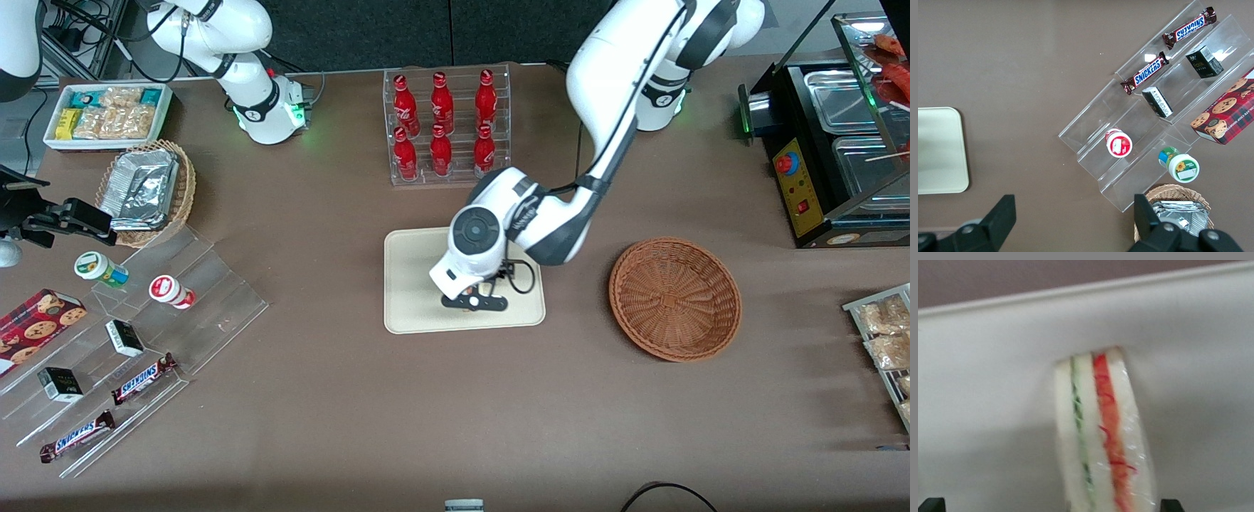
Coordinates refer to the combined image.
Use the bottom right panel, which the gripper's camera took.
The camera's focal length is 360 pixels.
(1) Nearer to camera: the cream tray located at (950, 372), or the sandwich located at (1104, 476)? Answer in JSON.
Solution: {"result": "sandwich"}
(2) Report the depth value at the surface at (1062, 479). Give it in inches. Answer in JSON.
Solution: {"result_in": 11}
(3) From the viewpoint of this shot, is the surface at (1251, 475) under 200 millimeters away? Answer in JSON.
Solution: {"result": false}
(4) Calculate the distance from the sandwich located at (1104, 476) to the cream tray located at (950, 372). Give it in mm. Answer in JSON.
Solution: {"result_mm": 134}
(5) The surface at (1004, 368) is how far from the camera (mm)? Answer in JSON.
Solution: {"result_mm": 256}
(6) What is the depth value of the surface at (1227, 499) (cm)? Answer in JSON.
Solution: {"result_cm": 29}
